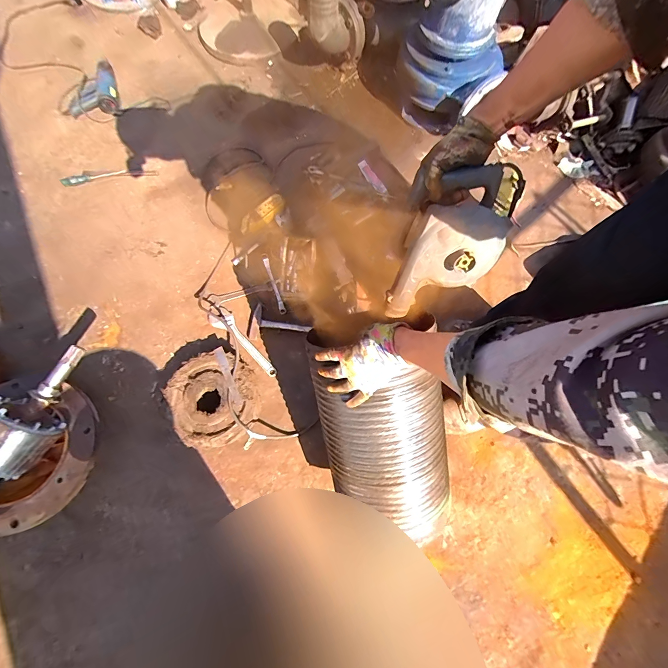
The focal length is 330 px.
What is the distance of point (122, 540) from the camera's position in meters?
0.890

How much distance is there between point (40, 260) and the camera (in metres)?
1.165

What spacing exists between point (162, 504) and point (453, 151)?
1.096 meters

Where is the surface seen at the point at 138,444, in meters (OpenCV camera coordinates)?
(-0.578, 0.325, 0.977)

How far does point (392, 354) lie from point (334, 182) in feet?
2.869

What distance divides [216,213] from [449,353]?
107.1cm

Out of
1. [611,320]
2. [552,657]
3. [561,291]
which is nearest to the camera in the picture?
[611,320]

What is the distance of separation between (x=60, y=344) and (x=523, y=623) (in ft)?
5.163

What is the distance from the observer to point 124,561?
0.870 m

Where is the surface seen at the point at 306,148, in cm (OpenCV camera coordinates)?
(-10.0, -68.2, 122.1)

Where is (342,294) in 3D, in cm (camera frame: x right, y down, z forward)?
(2.7, -13.2, 110.6)

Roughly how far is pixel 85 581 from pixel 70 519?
160mm

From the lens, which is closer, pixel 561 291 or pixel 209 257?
pixel 561 291

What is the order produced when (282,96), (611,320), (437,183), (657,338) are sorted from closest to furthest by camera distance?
(657,338)
(611,320)
(437,183)
(282,96)

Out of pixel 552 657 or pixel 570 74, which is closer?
pixel 570 74

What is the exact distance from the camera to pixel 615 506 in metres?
0.930

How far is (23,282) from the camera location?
1.156m

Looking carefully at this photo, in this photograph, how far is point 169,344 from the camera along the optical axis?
3.495ft

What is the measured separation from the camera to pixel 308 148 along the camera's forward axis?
1.220 meters

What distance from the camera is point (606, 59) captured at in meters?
0.378

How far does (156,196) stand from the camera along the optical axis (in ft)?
3.953

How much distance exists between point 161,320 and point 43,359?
39.9 cm

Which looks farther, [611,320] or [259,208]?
[259,208]
